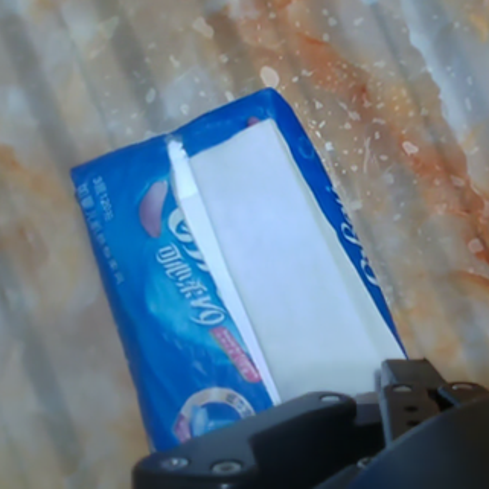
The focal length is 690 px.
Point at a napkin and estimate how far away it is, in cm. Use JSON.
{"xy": [291, 270], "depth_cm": 25.2}
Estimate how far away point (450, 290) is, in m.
0.308
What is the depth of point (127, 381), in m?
0.304
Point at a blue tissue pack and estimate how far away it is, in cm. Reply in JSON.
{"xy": [162, 306], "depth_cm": 24.8}
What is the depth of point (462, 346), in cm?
30.5
